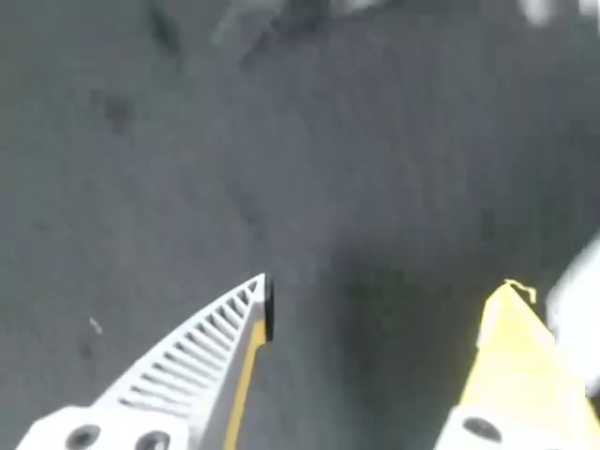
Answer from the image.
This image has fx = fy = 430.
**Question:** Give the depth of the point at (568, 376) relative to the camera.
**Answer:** 0.083 m.

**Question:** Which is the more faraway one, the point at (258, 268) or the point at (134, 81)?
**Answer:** The point at (134, 81).

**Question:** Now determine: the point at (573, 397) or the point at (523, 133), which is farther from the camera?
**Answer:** The point at (523, 133).

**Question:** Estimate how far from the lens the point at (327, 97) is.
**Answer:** 0.173 m.

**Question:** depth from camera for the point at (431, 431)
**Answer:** 0.139 m.

